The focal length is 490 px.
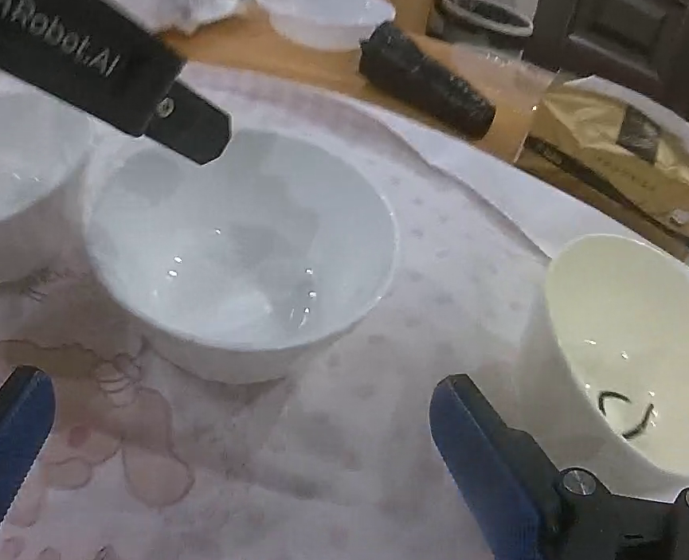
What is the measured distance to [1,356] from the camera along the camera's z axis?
165mm

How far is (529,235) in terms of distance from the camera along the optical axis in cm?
27.0

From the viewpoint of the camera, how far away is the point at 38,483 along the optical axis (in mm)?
139

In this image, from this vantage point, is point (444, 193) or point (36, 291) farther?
point (444, 193)

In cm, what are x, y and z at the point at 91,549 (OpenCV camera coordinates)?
(-7.9, 9.4, 13.0)

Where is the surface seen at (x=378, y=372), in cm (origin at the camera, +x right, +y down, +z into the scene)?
(1.5, 3.8, 20.3)

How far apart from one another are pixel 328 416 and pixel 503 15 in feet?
4.42

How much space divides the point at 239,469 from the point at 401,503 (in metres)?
0.06

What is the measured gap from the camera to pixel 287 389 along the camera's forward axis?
7.46 inches

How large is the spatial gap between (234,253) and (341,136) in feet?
0.44

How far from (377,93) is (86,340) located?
0.28m

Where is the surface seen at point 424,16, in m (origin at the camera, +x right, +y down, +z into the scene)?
(0.170, -0.475, 0.802)

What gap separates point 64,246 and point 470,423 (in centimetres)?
20.0

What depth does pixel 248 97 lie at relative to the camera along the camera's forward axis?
322 mm

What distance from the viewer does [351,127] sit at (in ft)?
0.99

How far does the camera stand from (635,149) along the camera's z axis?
0.26 metres

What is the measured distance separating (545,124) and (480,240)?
8.9 centimetres

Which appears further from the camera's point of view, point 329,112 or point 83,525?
point 329,112

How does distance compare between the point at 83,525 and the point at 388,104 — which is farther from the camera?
the point at 388,104

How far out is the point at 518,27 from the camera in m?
1.15

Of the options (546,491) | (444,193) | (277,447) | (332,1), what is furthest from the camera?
(332,1)

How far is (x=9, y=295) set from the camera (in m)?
0.18

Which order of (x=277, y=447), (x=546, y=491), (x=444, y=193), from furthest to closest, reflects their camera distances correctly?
(x=444, y=193) > (x=277, y=447) > (x=546, y=491)
